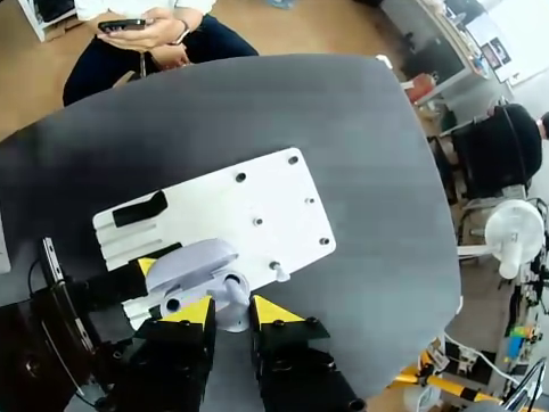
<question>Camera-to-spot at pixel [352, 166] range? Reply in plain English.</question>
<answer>The spot at pixel [352, 166] is at a depth of 38.2 cm.</answer>
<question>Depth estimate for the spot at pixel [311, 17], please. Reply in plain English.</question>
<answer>The z-distance from the camera to the spot at pixel [311, 17] is 149.9 cm.</answer>
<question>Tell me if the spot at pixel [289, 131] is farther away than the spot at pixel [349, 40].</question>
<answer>No.</answer>
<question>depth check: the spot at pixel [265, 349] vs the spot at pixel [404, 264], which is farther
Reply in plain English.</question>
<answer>Of the spot at pixel [265, 349] and the spot at pixel [404, 264], the one sitting further away is the spot at pixel [404, 264].</answer>
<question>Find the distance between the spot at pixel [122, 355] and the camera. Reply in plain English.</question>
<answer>The z-distance from the camera to the spot at pixel [122, 355] is 10.3 cm.</answer>
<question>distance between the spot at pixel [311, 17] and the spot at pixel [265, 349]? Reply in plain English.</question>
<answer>Measured in 3D, the distance from the spot at pixel [311, 17] to the spot at pixel [265, 349] is 215.1 cm.</answer>
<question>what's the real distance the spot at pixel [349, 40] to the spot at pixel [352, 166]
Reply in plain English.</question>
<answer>A straight line from the spot at pixel [349, 40] to the spot at pixel [352, 166] would be 184.0 cm long.</answer>
